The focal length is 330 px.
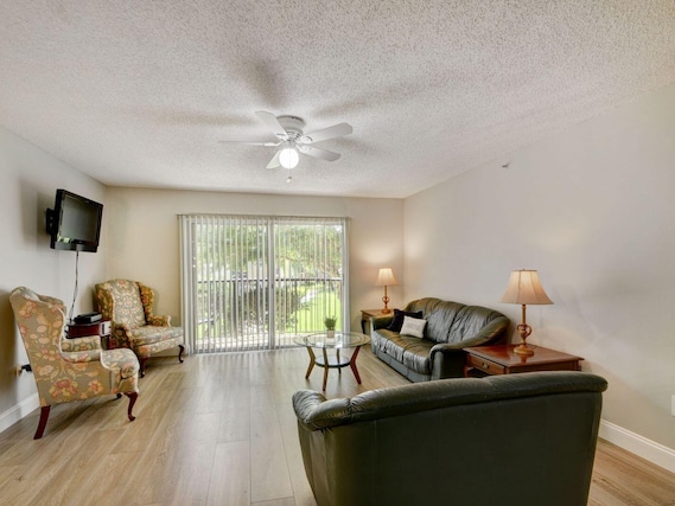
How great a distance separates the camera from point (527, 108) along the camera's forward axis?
2.43 metres

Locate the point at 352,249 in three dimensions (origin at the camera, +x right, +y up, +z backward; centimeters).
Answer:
(25, 6, -559)

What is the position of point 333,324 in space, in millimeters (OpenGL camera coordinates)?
(-49, -834, -3809)

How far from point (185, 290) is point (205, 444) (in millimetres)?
2832

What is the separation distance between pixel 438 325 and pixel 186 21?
3.79 meters

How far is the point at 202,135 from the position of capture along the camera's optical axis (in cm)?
279

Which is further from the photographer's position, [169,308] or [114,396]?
[169,308]

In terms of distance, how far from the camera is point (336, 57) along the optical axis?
5.82 ft

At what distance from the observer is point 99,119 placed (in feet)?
8.01

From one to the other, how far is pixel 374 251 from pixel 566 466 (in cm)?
432

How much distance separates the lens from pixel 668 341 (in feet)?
7.10

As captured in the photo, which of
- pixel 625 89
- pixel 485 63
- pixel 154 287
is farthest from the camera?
pixel 154 287

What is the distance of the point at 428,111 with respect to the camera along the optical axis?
2451mm

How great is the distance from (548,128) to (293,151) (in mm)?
2142

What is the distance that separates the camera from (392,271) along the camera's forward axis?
5.32 m

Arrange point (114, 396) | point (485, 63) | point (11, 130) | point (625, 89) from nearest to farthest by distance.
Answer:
point (485, 63)
point (625, 89)
point (11, 130)
point (114, 396)

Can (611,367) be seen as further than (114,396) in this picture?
No

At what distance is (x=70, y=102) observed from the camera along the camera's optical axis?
7.17 ft

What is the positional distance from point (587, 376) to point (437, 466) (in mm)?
782

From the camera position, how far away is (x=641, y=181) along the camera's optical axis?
7.58 ft

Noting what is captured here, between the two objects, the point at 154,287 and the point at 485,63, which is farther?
the point at 154,287

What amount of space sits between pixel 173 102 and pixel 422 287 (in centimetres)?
413

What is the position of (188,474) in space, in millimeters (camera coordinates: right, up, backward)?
(-961, -1423, -2049)
